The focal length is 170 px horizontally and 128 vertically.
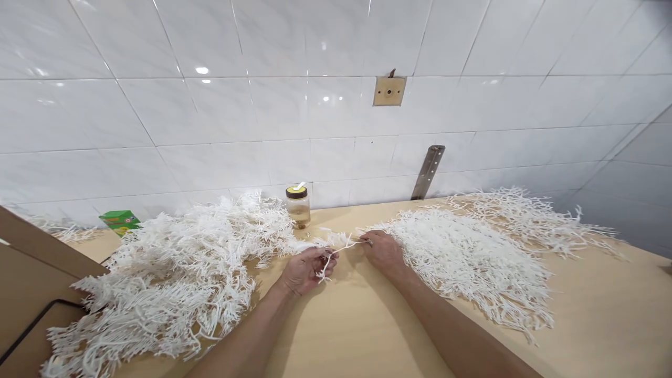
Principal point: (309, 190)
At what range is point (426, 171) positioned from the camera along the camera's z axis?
0.656m

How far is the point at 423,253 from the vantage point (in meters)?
0.413

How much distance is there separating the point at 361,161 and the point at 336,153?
104 millimetres

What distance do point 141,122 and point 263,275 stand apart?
0.609m

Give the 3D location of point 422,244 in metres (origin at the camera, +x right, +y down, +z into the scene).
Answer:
(0.290, 0.186, 0.428)

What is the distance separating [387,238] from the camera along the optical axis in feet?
1.307

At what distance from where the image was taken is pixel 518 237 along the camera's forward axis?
0.506m

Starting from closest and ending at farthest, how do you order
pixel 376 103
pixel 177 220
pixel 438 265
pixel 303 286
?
1. pixel 303 286
2. pixel 438 265
3. pixel 376 103
4. pixel 177 220

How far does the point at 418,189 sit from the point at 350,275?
0.553 meters

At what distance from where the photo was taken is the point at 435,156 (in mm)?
614

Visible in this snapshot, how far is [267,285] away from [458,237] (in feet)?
1.729

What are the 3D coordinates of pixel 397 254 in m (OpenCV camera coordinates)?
(0.197, 0.193, 0.374)

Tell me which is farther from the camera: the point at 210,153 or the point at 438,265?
the point at 210,153

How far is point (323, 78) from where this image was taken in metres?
0.433

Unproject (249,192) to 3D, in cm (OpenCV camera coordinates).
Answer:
(-21.3, 1.4, 58.7)

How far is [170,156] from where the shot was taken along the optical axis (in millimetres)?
496

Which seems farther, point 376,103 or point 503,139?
point 503,139

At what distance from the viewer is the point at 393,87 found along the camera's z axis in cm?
46.5

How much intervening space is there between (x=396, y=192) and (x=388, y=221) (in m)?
0.223

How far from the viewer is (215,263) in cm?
36.5

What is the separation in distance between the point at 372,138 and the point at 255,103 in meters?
0.376

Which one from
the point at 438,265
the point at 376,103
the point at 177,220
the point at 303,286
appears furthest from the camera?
the point at 177,220
